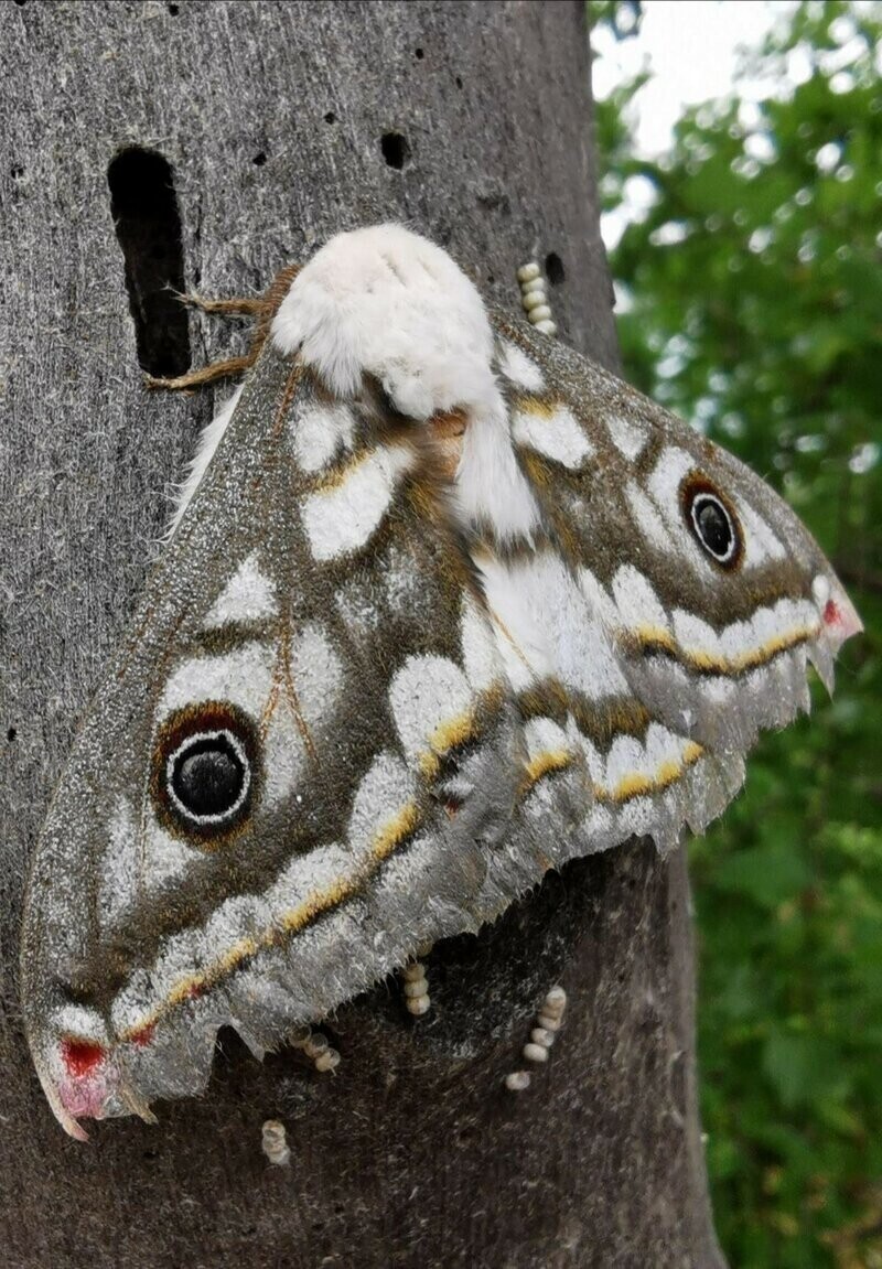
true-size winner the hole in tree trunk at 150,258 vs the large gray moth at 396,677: The large gray moth
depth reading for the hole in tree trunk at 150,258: 16 centimetres
